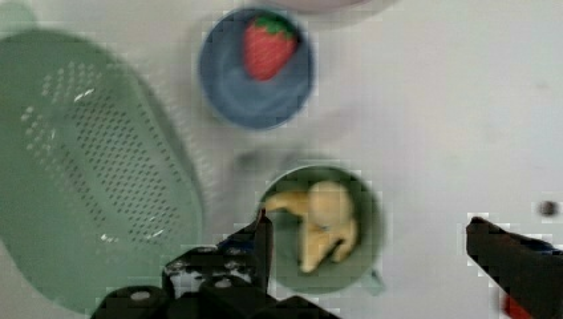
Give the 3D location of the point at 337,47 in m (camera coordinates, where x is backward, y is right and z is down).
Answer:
(-0.443, 0.053, -0.117)

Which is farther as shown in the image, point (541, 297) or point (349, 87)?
point (349, 87)

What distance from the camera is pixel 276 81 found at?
1.411 feet

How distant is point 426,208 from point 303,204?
0.135 meters

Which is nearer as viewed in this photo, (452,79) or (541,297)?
(541,297)

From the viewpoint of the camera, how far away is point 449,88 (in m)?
0.438

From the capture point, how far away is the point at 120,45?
0.445 meters

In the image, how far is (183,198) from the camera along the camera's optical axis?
410mm

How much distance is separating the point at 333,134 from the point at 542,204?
0.744 ft

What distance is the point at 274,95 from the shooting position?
1.407 ft

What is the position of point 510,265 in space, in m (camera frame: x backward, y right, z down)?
(-0.137, 0.074, 0.036)

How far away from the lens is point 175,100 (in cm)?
43.6

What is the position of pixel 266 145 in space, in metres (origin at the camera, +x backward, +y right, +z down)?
(-0.431, -0.024, -0.011)

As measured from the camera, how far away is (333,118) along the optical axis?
1.430ft

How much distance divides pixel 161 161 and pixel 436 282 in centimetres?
30.5

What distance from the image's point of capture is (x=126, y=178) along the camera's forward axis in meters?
0.415

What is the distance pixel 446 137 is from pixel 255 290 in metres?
0.382

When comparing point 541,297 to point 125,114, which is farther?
point 125,114

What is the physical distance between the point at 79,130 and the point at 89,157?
1.11 inches

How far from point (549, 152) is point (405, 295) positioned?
0.696ft

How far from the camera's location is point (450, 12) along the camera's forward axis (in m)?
0.447
